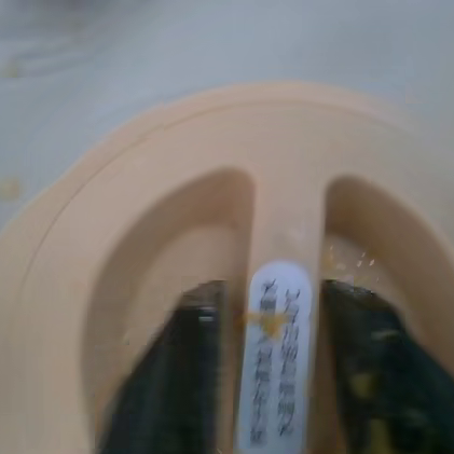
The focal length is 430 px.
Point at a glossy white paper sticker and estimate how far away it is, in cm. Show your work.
Location: (276, 366)
Opposite edges: (244, 363), (309, 368)
Apparent size = √((309 - 244)² + (368 - 363)²) = 65 px
Actual size ≈ 1.3 cm
Distance = focal length · actual size / apparent size = 430 · 1.3 / 65 = 8.6 cm
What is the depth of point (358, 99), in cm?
11.5
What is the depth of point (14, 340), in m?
0.094
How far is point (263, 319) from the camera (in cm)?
8.7
